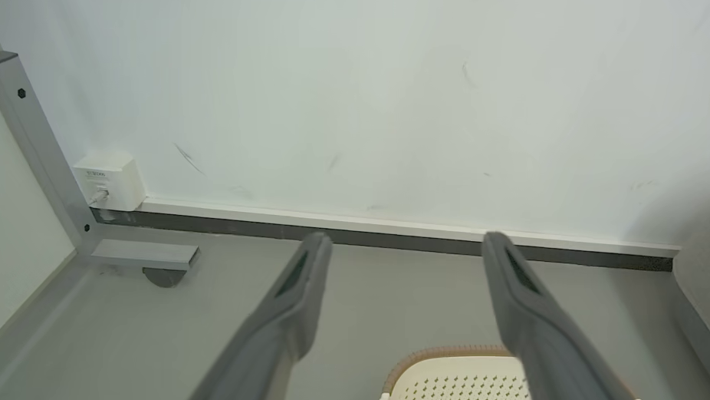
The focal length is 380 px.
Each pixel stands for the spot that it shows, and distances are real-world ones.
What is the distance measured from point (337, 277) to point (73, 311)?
437 millimetres

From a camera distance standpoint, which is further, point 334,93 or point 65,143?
point 65,143

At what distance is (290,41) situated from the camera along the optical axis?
57.3 cm

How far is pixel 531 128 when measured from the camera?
59.7cm

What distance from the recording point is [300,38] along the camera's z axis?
56.9cm

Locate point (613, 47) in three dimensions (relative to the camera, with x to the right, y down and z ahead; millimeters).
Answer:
(377, -225, 509)

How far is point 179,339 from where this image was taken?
0.605m

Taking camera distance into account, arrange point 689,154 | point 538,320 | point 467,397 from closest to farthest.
point 538,320 → point 467,397 → point 689,154

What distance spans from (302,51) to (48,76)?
1.399 ft

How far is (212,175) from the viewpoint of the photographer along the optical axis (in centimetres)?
72.8

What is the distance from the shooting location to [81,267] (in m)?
0.694

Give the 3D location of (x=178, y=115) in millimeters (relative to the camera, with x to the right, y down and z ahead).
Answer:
(-295, -141, 665)

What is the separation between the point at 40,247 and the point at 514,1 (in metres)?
0.758

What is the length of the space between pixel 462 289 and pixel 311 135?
15.72 inches

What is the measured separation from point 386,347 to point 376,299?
98mm

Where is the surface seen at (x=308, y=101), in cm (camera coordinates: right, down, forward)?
(-7.3, -15.8, 62.2)

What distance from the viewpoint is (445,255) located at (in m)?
0.768

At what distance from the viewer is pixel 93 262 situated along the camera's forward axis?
65.3 centimetres

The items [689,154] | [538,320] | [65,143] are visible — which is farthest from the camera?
[65,143]

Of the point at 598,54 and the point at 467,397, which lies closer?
the point at 467,397

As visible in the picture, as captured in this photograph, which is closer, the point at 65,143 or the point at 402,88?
the point at 402,88

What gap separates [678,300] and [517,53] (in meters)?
0.502

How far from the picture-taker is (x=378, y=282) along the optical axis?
706 mm
